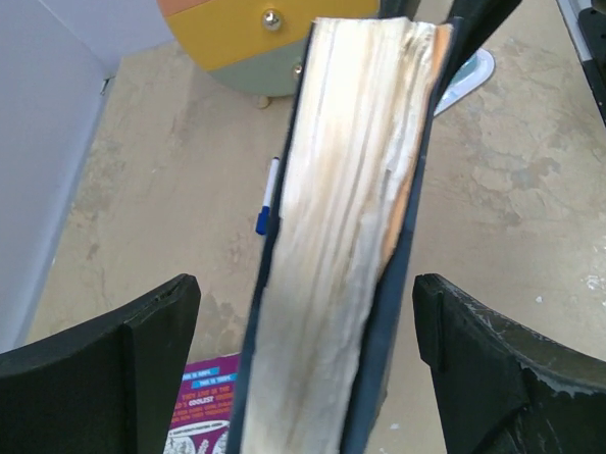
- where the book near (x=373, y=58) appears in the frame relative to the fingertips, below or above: Above.
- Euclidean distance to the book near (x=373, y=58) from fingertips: 7.6 cm.
